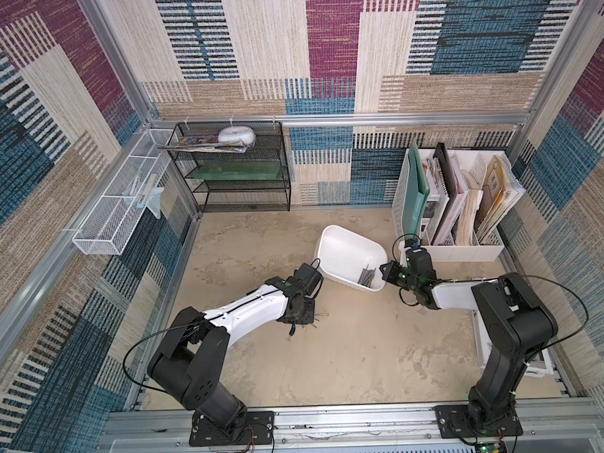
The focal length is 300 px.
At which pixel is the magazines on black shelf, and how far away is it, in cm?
(237, 140), 80.3 cm
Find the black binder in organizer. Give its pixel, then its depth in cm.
(441, 155), 94.3 cm
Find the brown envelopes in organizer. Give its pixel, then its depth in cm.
(503, 191), 90.8 cm
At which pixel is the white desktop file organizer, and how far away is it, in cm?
(449, 206), 86.9 cm
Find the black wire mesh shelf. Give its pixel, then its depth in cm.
(227, 167), 108.9 cm
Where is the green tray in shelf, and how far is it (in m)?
(240, 171), 0.963 m
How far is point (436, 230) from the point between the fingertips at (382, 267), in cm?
20.8
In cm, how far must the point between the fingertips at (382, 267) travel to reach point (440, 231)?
21.5
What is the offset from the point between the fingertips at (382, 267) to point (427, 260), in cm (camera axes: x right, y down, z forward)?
7.9, -3.9, -21.9
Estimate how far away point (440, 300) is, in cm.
71.2
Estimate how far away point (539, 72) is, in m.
0.870
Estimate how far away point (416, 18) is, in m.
0.757
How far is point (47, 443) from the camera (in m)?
0.603
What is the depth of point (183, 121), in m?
0.926
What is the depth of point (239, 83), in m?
0.875
